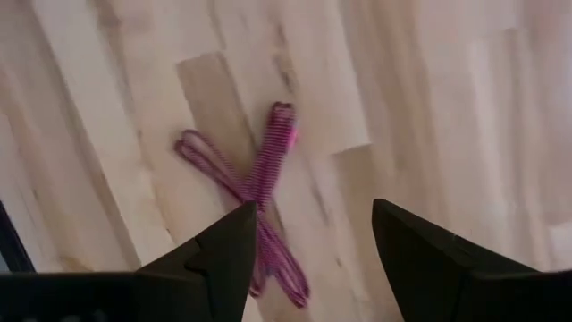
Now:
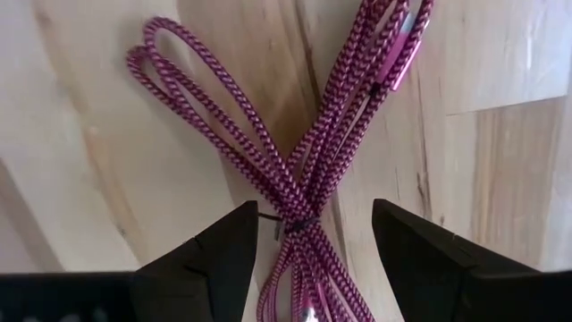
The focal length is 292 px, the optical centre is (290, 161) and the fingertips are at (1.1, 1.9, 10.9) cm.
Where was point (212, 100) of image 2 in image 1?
[212, 161]
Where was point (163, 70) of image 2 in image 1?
[190, 150]
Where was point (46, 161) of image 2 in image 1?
[132, 196]
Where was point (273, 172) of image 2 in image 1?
[239, 190]
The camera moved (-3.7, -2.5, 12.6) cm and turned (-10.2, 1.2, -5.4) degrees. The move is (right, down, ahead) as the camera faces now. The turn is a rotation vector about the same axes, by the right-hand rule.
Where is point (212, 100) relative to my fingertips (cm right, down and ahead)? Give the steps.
Same point in image 1: (212, 161)
Lens distortion: small
Corrected for the turn = (212, 161) rotated by (10.2, -1.2, 5.4) degrees = (207, 100)
Shift in x = 207 − 212 = -5 px, too small to triangulate
Depth by eye ≈ 10.3 cm
Right of the camera = (x − centre x) × depth ÷ focal length = (212 − 290) × 10.3 ÷ 292 = -2.8 cm
Down from the camera = (y − centre y) × depth ÷ focal length = (100 − 161) × 10.3 ÷ 292 = -2.2 cm
From the fingertips = (right, down, depth) − fingertips = (-2.8, -2.2, 10.3) − (1.1, 1.9, 10.9) = (-3.9, -4.1, -0.6) cm
If I closed now, would that point be between the fingertips? no
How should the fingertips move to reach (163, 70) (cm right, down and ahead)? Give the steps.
Same point in image 1: (190, 150)
Lens distortion: small, but there's too little parallax to triangulate reliably
Depth by eye ≈ 9.9 cm
Right of the camera = (x − centre x) × depth ÷ focal length = (163 − 290) × 9.9 ÷ 292 = -4.3 cm
Down from the camera = (y − centre y) × depth ÷ focal length = (70 − 161) × 9.9 ÷ 292 = -3.1 cm
From the fingertips = (right, down, depth) − fingertips = (-4.3, -3.1, 9.9) − (1.1, 1.9, 10.9) = (-5.4, -5.0, -1.0) cm
If I closed now, would that point be between the fingertips? no
